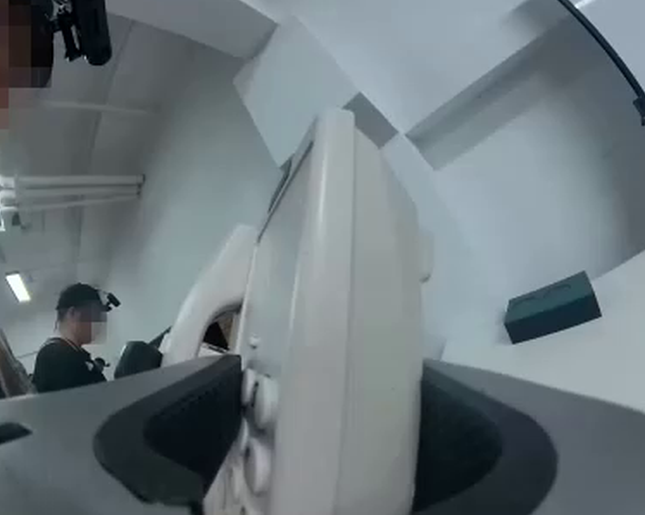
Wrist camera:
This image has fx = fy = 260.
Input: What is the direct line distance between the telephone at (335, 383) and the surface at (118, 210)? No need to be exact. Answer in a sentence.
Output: That's roughly 3.31 m.
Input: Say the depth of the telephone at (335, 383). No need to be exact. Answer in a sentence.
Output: It's roughly 0.06 m from the lens.
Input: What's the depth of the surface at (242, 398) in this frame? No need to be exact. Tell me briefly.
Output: Estimated at 0.10 m.
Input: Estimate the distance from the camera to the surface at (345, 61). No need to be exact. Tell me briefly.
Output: 0.79 m.
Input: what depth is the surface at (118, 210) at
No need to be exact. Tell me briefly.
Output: Looks like 2.41 m.
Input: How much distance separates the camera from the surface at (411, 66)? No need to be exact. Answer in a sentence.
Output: The camera is 0.74 m from the surface at (411, 66).
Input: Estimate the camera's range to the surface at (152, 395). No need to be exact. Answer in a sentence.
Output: The camera is 0.05 m from the surface at (152, 395).
